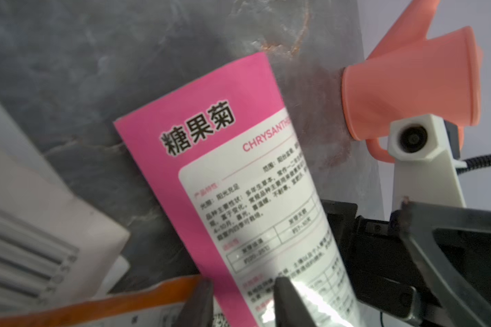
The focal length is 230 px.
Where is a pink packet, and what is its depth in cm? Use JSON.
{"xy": [212, 144], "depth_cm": 8.6}
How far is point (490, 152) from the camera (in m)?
0.37
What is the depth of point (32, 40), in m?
0.07
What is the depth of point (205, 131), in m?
0.09
